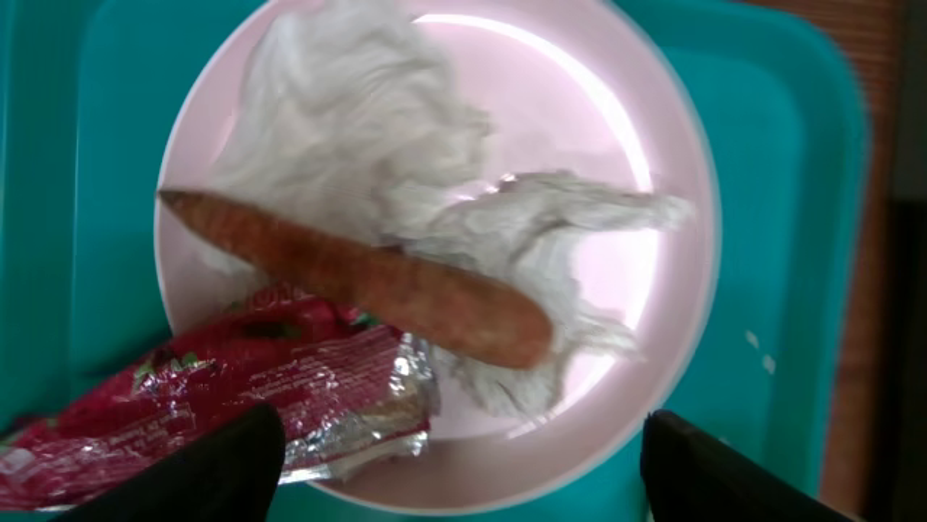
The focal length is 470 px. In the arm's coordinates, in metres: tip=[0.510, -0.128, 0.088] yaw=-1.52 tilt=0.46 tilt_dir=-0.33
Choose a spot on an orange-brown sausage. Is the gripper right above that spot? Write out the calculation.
Orange-brown sausage: at (439, 302)
Where the gripper would land: (427, 356)
Gap right in the picture ≈ 0.002 m
Gap up in the picture ≈ 0.020 m
Picture right, in the arm's axes = (cos(yaw), sin(yaw)) = (cos(-1.52), sin(-1.52)) = (0.051, -0.999)
Picture up, in the arm's axes = (-sin(yaw), cos(yaw)) = (0.999, 0.051)
Move = gap right · picture right + gap up · picture up = 0.002 · (0.051, -0.999) + 0.020 · (0.999, 0.051) = (0.020, -0.001) m
Target = tip + move = (0.510, -0.128) + (0.020, -0.001) = (0.530, -0.129) m
Distance to move = √(0.020² + (-0.001)²) = 0.02002 m
Lined up (within 0.02 m)? 0.02002 ≥ 0.02, so no
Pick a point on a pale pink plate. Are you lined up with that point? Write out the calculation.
Pale pink plate: at (568, 77)
Where the gripper would land: (427, 356)
Gap right in the picture ≈ 0.048 m
Gap up in the picture ≈ 0.097 m
Picture right, in the arm's axes = (cos(yaw), sin(yaw)) = (cos(-1.52), sin(-1.52)) = (0.051, -0.999)
Picture up, in the arm's axes = (-sin(yaw), cos(yaw)) = (0.999, 0.051)
Move = gap right · picture right + gap up · picture up = 0.048 · (0.051, -0.999) + 0.097 · (0.999, 0.051) = (0.099, -0.043) m
Target = tip + move = (0.510, -0.128) + (0.099, -0.043) = (0.609, -0.171) m
Distance to move = √(0.099² + (-0.043)²) = 0.108 m
Lined up (within 0.02 m)? 0.108 ≥ 0.02, so no
